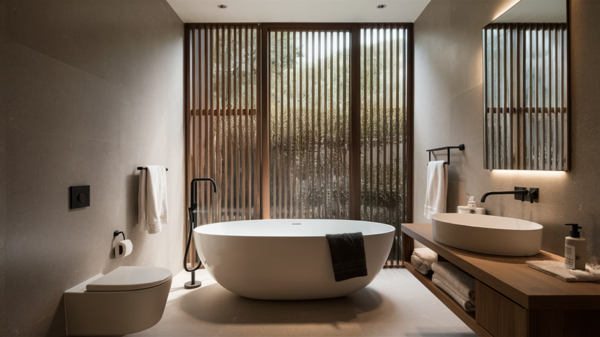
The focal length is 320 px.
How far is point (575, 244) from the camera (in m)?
1.263
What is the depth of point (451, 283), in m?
1.682
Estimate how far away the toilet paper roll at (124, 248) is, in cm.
234.8
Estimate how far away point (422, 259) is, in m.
2.125
